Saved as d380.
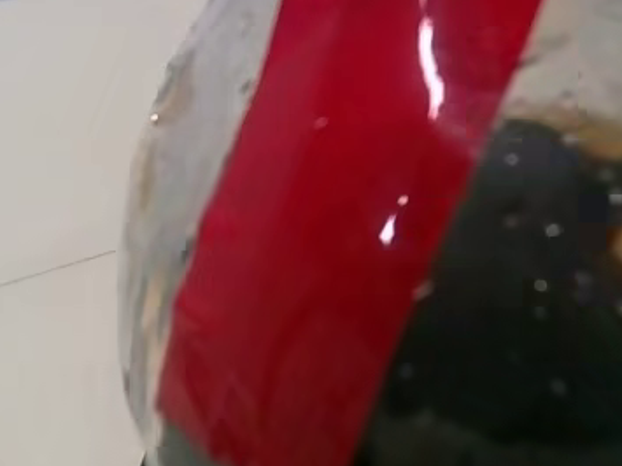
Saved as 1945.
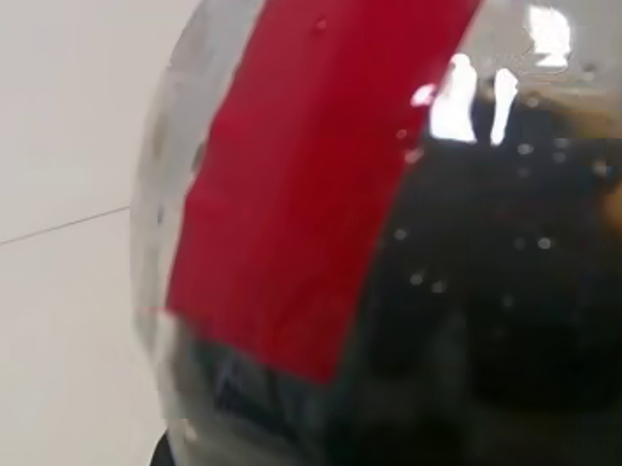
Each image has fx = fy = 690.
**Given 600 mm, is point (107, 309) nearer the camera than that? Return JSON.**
{"result": true}

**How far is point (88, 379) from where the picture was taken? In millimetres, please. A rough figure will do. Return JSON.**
{"result_mm": 199}

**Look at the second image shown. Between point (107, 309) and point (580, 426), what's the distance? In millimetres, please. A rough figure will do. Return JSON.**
{"result_mm": 154}

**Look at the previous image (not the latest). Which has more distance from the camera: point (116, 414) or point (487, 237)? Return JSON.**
{"result": "point (116, 414)"}

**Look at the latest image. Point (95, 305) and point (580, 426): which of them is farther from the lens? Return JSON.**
{"result": "point (95, 305)"}

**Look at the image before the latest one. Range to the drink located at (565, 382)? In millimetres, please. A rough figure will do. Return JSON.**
{"result_mm": 95}

